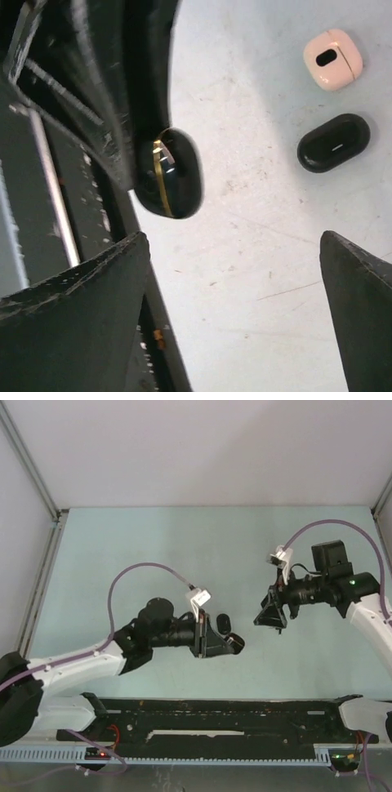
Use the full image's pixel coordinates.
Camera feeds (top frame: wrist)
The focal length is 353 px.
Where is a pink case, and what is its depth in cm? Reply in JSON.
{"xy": [332, 60], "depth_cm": 31.5}
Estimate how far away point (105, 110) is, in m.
0.169
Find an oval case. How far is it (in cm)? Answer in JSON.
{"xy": [334, 143], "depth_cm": 30.8}
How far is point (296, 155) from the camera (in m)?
0.338
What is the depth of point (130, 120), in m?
0.181
